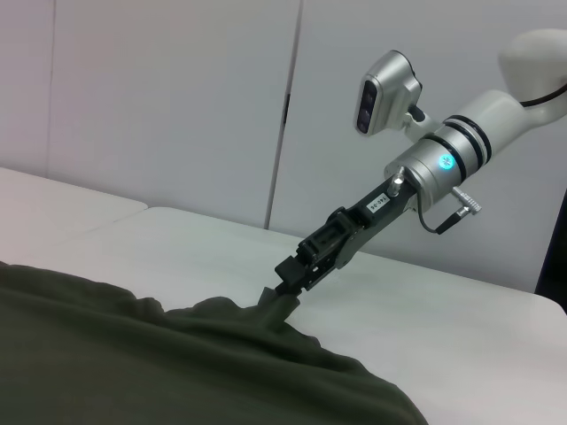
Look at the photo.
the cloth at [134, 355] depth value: 42 centimetres
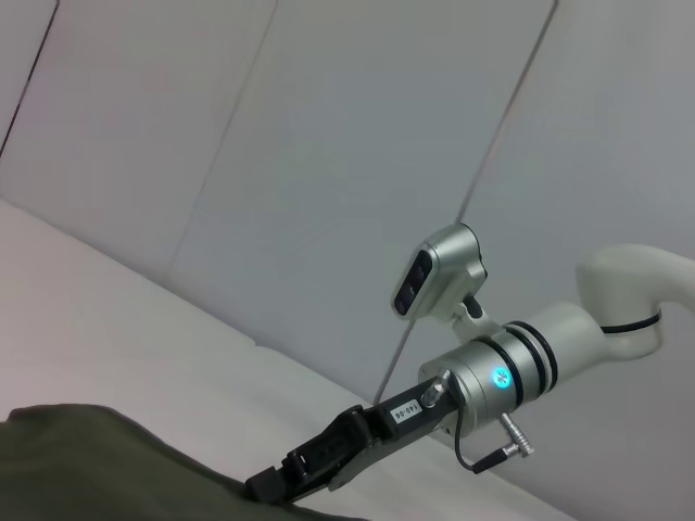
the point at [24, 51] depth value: 110 centimetres
